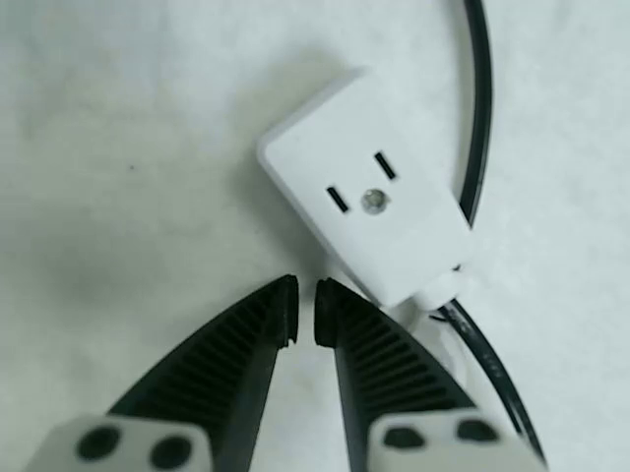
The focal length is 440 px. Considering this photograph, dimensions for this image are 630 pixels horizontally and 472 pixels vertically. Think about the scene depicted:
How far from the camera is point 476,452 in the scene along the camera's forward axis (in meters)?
0.072

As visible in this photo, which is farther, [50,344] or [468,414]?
[50,344]

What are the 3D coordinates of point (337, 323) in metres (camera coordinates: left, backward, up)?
(-0.004, -0.118, -0.023)

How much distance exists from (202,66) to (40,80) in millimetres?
44

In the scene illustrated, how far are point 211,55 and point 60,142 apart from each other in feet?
0.162

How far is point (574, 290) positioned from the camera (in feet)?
0.450

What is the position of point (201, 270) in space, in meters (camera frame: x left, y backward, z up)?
(0.038, -0.136, -0.011)

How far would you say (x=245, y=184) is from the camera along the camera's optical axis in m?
0.129

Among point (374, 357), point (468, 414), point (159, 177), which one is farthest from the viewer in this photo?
point (159, 177)

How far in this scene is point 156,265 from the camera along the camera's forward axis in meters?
0.135

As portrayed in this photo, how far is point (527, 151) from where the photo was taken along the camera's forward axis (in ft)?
0.405

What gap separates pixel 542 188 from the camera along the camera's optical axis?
0.127 m

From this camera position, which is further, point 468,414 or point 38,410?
point 38,410

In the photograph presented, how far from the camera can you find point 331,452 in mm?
154

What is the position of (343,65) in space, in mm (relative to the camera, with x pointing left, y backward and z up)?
(-5, -120, 46)

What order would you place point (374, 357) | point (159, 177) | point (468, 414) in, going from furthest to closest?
point (159, 177) → point (374, 357) → point (468, 414)

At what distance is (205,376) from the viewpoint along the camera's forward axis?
0.306 feet

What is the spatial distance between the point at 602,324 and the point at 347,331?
0.087 m

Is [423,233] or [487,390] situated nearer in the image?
[423,233]

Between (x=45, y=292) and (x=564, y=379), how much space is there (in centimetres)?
16.7

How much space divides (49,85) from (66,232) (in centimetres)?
4.2

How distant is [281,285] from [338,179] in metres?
0.037

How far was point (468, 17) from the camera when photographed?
0.115 meters
